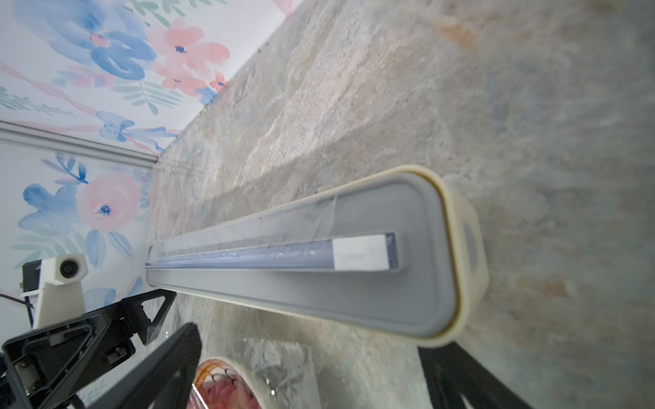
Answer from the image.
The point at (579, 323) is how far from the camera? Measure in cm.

approx. 9 centimeters

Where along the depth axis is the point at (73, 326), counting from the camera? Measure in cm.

approx. 21 centimeters

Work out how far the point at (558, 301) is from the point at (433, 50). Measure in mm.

approx. 133 millimeters

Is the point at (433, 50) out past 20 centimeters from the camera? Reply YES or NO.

NO

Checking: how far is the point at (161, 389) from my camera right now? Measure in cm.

approx. 7 centimeters

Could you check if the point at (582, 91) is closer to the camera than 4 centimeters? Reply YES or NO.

NO

